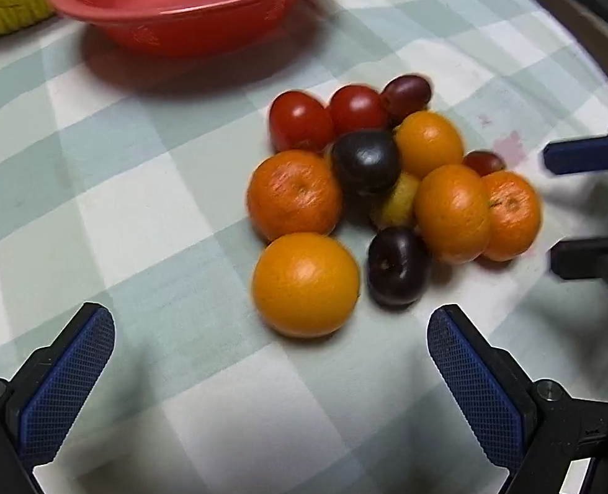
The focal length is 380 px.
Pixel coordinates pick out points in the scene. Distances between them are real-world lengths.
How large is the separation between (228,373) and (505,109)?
22.2 cm

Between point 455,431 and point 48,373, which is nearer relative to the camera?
point 48,373

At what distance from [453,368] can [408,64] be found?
197mm

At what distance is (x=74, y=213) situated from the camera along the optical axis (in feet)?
0.526

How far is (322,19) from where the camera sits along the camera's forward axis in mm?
235

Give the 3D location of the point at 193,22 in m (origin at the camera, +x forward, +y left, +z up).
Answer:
(0.164, 0.055, 0.113)

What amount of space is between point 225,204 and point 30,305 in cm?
10.4

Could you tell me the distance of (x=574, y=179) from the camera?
0.641 ft

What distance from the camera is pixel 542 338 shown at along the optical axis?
0.504 feet

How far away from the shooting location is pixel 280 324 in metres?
0.127

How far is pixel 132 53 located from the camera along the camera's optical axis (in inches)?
8.29

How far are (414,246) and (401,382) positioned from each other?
2.14 inches

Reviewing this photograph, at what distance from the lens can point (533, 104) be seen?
0.215 m

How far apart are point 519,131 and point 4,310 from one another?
302 millimetres

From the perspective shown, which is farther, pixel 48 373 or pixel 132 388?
pixel 132 388

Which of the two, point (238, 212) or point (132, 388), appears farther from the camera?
point (238, 212)

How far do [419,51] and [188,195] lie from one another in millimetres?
180

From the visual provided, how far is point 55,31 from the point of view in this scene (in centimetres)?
22.1

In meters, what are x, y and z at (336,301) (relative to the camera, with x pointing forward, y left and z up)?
(0.126, -0.011, -0.018)

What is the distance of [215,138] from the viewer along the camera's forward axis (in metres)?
0.186

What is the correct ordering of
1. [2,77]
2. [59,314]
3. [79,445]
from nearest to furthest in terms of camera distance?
1. [79,445]
2. [59,314]
3. [2,77]

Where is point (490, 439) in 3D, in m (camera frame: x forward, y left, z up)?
(0.075, -0.044, -0.046)

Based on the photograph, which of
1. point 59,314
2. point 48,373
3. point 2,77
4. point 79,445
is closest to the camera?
point 48,373
